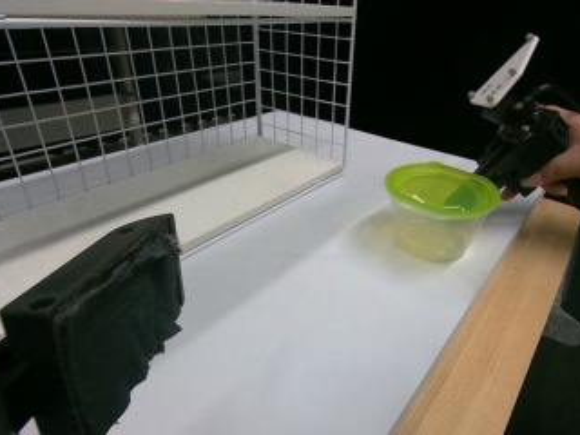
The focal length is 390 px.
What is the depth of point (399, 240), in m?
0.394
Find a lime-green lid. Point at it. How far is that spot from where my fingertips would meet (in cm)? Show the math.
Where the fingertips would meet: at (368, 243), depth ≈ 11.4 cm
Lime-green lid: at (452, 194), depth ≈ 39.1 cm
Ahead = object depth - fingertip depth = 39.1 - 11.4 = 27.7 cm
Right of the fingertips ≈ 10.6 cm
Down from the fingertips ≈ -3.0 cm
Straight-line distance = √(ahead² + right² + down²) = √(27.7² + 10.6² + (-3.0)²) = 29.8 cm
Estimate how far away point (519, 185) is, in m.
0.395
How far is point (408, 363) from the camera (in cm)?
26.4
